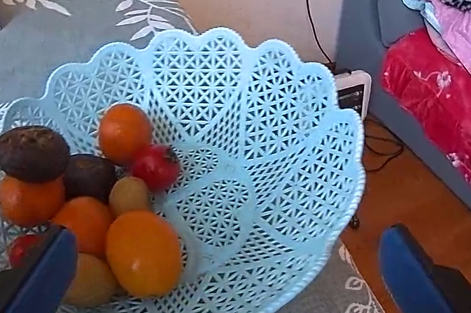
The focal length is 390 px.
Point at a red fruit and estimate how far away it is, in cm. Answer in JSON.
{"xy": [156, 165], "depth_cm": 22.1}
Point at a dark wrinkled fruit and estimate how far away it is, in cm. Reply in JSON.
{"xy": [29, 153], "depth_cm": 17.5}
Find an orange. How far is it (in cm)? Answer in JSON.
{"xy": [142, 242], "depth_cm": 17.3}
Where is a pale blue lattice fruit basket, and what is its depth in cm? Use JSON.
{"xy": [266, 193], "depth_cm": 22.0}
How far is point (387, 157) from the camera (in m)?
1.360
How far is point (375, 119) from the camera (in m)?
1.513
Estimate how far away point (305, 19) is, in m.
1.570
